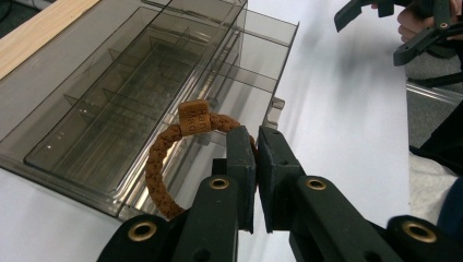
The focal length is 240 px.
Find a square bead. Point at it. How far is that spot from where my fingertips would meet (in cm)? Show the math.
Where the fingertips would meet: pixel (251, 146), depth ≈ 11.4 cm
Square bead: pixel (193, 117), depth ≈ 10.1 cm
Ahead = object depth − fingertip depth = 10.1 − 11.4 = -1.3 cm
Right of the fingertips ≈ -2.6 cm
Down from the fingertips ≈ -1.3 cm
Distance = √(ahead² + right² + down²) = √((-1.3)² + (-2.6)² + (-1.3)²) = 3.2 cm
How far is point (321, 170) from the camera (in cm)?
26.9
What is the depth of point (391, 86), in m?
0.345
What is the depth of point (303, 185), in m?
0.071
